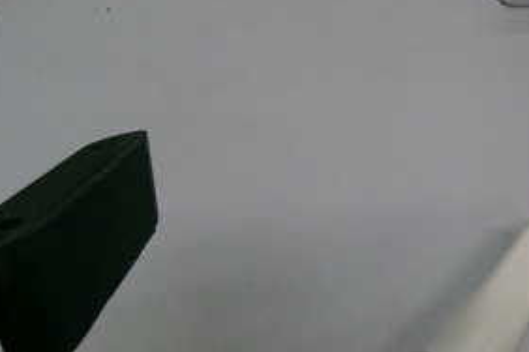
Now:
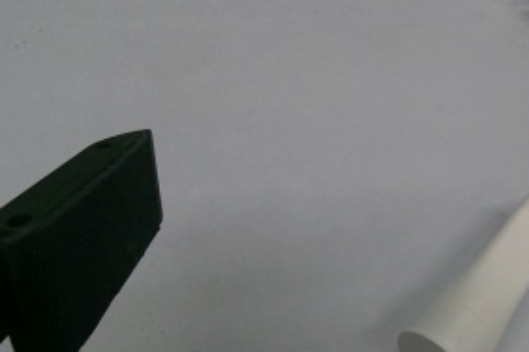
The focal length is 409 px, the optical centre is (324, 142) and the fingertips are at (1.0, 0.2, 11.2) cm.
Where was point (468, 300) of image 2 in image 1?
[478, 320]
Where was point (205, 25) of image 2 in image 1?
[214, 47]
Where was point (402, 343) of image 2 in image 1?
out of view
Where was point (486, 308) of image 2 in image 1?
[497, 327]
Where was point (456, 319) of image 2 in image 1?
[468, 339]
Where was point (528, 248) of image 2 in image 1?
out of view
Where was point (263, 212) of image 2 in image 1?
[275, 232]
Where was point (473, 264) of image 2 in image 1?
[482, 285]
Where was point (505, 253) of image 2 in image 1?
[513, 273]
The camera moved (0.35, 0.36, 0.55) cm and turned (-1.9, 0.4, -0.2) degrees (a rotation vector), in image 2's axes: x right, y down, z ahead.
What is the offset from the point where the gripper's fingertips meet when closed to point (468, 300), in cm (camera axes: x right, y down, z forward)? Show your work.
Match in image 1: (478, 320)
Lens distortion: small
Corrected for the turn = (478, 320) rotated by (1.9, -0.4, 0.2) degrees = (472, 304)
Disparity in x = 472 - 468 = 4 px, too small to triangulate
Estimated depth ≈ 14.0 cm
Right of the camera = (x - centre x) × depth / focal length = (468 - 324) × 14.0 / 409 = 4.9 cm
Down from the camera = (y - centre y) × depth / focal length = (300 - 142) × 14.0 / 409 = 5.4 cm
Offset = (right, down, depth) - fingertips = (4.9, 5.4, 14.0) - (1.0, 0.2, 11.2) = (3.9, 5.2, 2.8) cm
Between the fingers? no
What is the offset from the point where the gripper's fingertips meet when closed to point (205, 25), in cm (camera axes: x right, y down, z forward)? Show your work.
Match in image 1: (214, 47)
Lens distortion: small
Corrected for the turn = (214, 47) rotated by (1.9, -0.4, 0.2) degrees = (210, 32)
Disparity in y = 32 - 25 = 7 px, too small to triangulate
Estimated depth ≈ 24.7 cm
Right of the camera ≈ -7.3 cm
Down from the camera ≈ -7.2 cm
Offset = (right, down, depth) - fingertips = (-7.3, -7.2, 24.7) - (1.0, 0.2, 11.2) = (-8.3, -7.4, 13.5) cm
Between the fingers? no
